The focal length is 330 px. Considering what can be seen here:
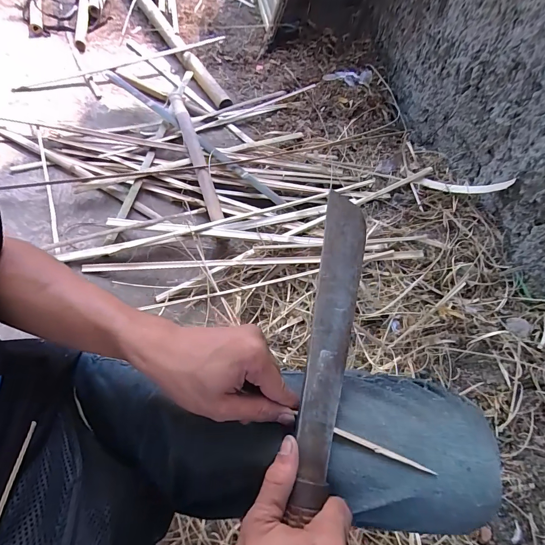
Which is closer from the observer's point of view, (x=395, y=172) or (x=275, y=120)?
(x=395, y=172)

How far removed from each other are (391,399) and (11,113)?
5.019 feet

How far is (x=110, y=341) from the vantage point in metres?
0.281

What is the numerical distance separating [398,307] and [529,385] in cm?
32.6

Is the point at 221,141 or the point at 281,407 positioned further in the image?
the point at 221,141

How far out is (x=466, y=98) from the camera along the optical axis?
103.0cm

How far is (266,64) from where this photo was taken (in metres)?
1.487

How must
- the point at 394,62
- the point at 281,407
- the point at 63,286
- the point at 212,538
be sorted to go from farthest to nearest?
the point at 394,62, the point at 212,538, the point at 63,286, the point at 281,407

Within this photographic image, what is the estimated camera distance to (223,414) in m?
0.265

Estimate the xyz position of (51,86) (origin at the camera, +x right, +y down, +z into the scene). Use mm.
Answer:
(-877, -740, 1302)

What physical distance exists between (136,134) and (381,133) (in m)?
0.904

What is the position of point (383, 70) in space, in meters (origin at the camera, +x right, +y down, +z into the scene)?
(0.491, -0.895, 1.452)

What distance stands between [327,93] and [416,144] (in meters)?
0.411

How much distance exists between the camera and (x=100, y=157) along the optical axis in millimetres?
1068

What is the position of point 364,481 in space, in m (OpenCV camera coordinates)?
(0.074, 0.169, 0.266)

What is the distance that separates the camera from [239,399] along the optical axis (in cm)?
26.8

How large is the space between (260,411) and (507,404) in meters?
0.733

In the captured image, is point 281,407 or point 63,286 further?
point 63,286

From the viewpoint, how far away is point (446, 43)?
107.7 centimetres

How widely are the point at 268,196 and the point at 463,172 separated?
2.130 feet

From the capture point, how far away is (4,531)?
258 millimetres

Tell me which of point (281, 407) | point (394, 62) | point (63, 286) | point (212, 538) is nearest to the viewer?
point (281, 407)

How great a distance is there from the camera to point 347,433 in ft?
0.903
